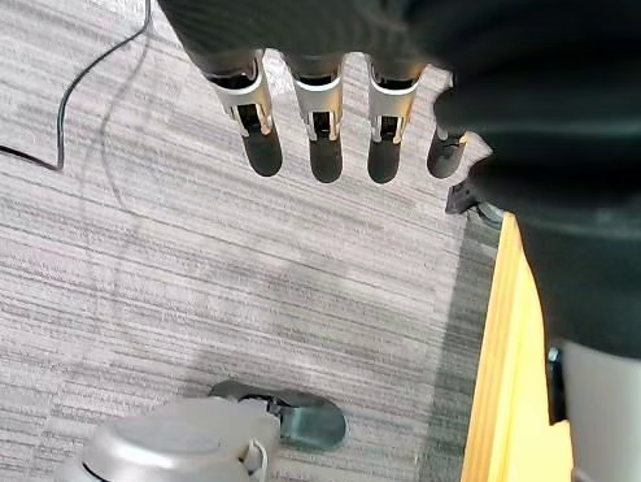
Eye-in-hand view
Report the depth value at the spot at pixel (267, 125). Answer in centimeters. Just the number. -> 16.4
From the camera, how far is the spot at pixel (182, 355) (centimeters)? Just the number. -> 53.2
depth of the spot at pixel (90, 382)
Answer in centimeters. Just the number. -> 50.9
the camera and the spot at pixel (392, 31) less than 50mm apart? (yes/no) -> No.
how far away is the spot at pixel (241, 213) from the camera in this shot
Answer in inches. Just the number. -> 23.0
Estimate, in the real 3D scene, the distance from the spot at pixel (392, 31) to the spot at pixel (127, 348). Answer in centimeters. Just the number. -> 54.3
